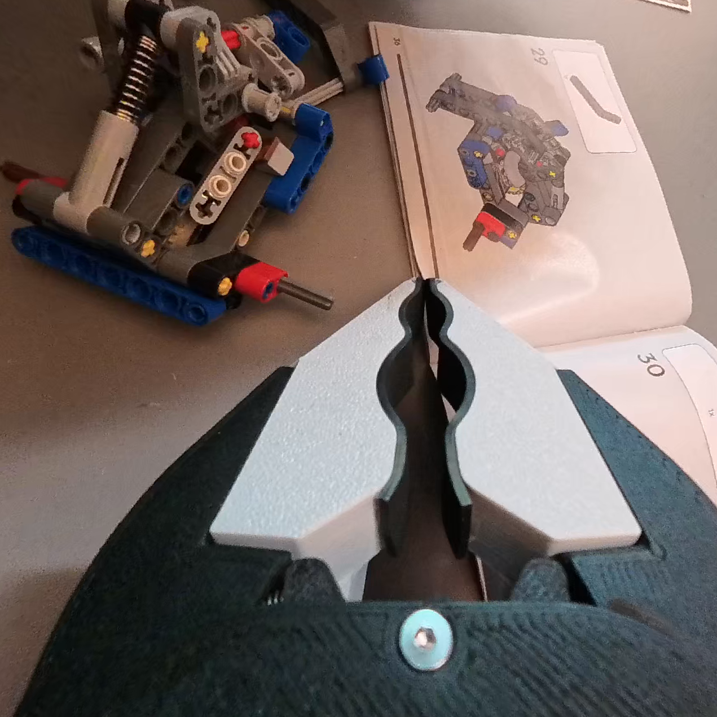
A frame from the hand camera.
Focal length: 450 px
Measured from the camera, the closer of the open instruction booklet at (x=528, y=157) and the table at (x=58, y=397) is the table.
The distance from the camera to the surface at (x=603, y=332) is 15.6 centimetres.
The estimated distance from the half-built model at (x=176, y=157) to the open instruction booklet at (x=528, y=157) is 12.5 centimetres.
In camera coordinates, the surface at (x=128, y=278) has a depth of 12.5 centimetres.
